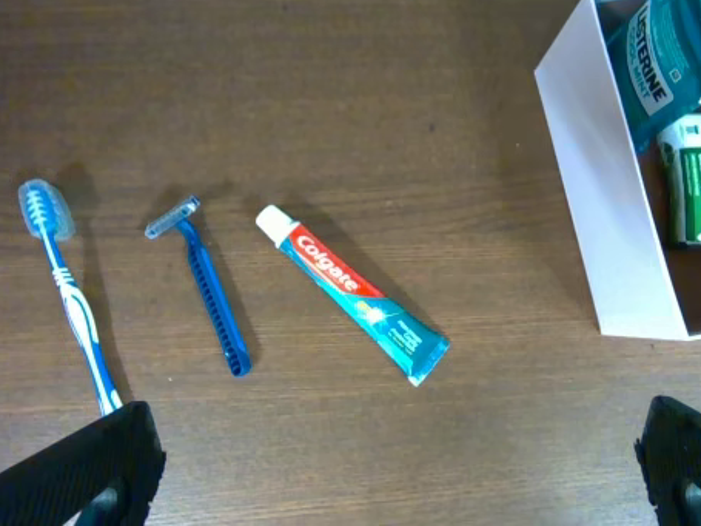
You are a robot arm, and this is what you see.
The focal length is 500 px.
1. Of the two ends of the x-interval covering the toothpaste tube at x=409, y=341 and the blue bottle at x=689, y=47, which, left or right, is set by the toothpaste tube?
left
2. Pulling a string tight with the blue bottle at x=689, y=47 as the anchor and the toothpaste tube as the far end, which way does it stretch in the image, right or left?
left
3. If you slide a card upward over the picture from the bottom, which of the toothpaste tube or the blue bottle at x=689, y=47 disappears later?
the blue bottle
